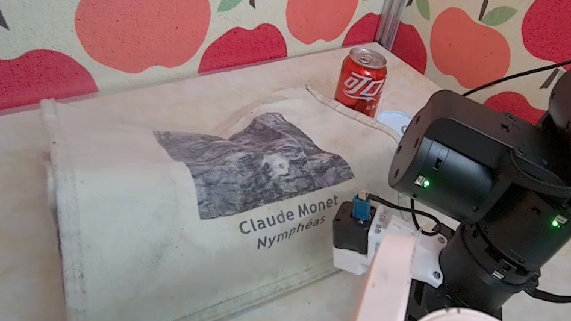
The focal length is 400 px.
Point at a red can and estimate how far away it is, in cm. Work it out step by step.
Location: (364, 67)
Opposite edges: (353, 108), (369, 49)
Apparent span = √((369 − 353)² + (108 − 49)²) = 61 px
Physical span ≈ 8.1 cm
Distance = focal length × physical span / apparent span = 400 × 8.1 / 61 = 53.1 cm
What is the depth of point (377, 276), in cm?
9.5
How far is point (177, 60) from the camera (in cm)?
64.5
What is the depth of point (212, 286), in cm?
34.5
